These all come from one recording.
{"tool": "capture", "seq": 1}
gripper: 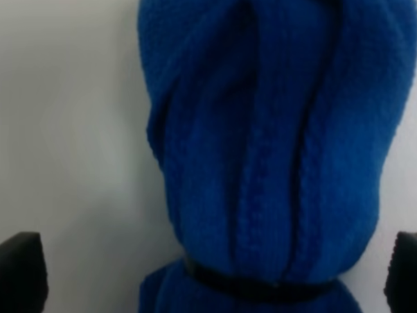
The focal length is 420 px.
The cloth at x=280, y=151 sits 9 centimetres from the camera.
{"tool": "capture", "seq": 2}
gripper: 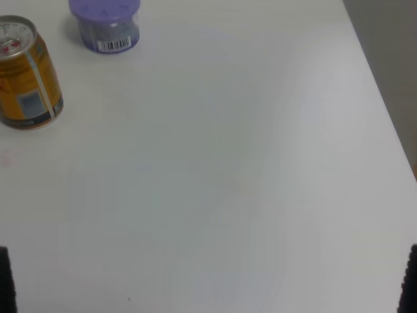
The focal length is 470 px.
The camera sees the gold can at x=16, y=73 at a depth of 41 centimetres.
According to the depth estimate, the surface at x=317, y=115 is 49 centimetres from the camera.
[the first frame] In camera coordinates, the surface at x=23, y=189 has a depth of 15 centimetres.
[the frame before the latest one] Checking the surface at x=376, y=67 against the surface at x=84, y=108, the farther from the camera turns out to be the surface at x=84, y=108.
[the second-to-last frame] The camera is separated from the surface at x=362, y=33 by 9 centimetres.
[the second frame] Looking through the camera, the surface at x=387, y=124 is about 49 centimetres away.
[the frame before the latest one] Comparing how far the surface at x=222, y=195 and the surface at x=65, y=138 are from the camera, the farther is the surface at x=65, y=138.
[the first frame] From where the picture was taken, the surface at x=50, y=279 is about 16 centimetres away.
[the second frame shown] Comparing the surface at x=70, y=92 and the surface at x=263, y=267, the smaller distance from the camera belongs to the surface at x=263, y=267.
